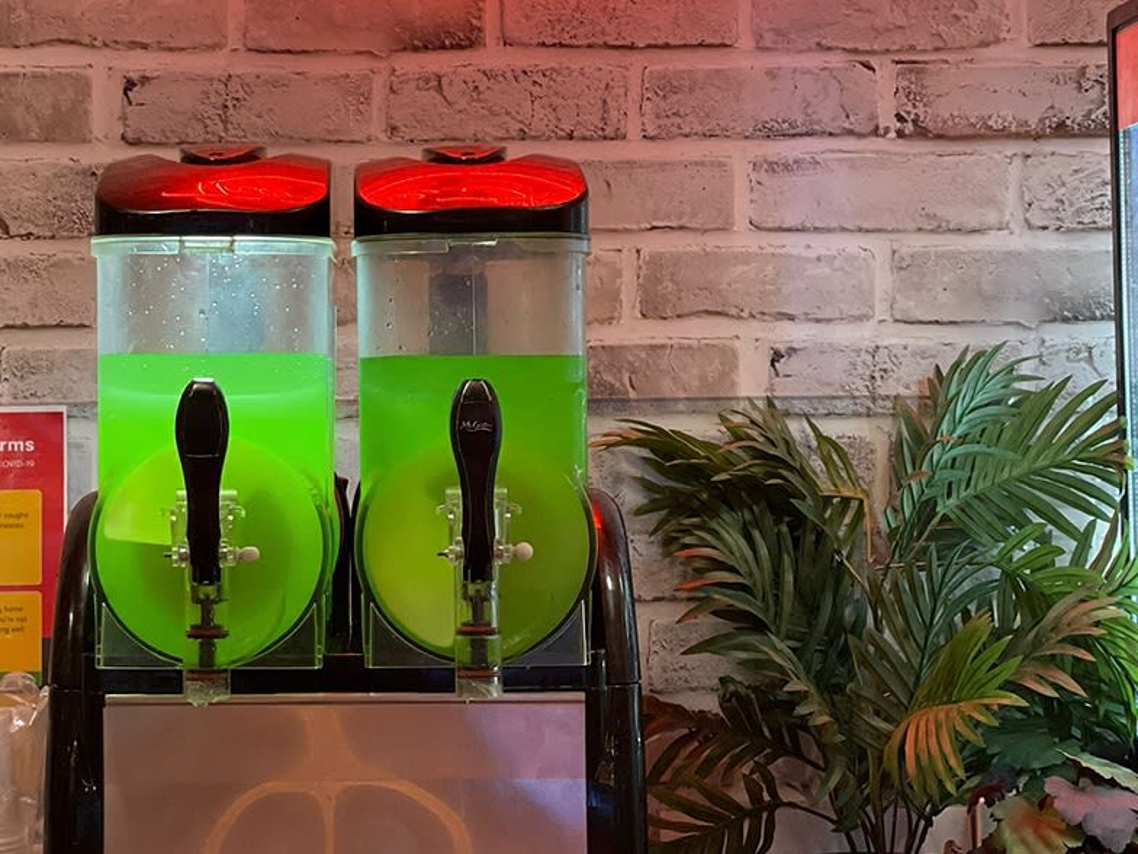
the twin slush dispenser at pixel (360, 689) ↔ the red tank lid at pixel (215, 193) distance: 0.39 m
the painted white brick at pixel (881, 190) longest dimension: 0.24 m
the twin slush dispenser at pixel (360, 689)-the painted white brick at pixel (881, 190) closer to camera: the twin slush dispenser
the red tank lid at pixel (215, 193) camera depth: 1.88 m
